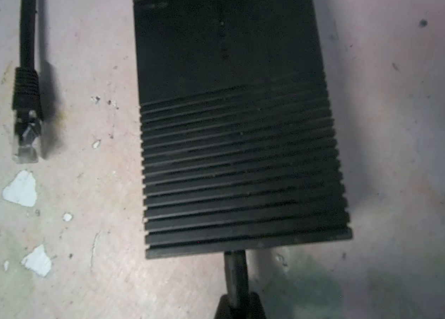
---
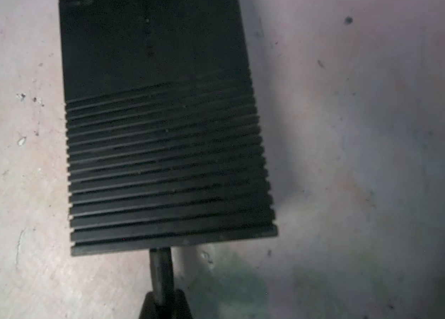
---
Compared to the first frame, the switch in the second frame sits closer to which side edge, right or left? left
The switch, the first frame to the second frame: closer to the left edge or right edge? left edge
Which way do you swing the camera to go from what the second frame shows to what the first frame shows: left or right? left
